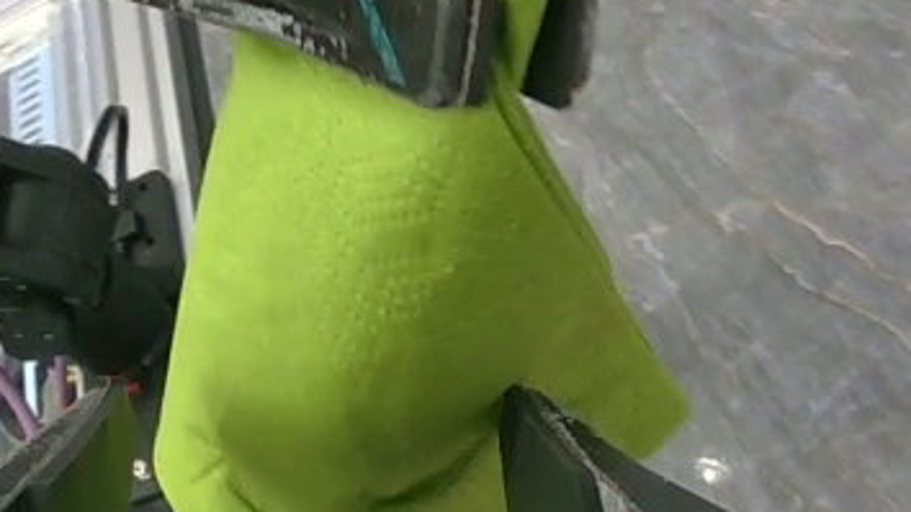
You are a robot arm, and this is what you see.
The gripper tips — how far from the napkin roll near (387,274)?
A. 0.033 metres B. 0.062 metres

A

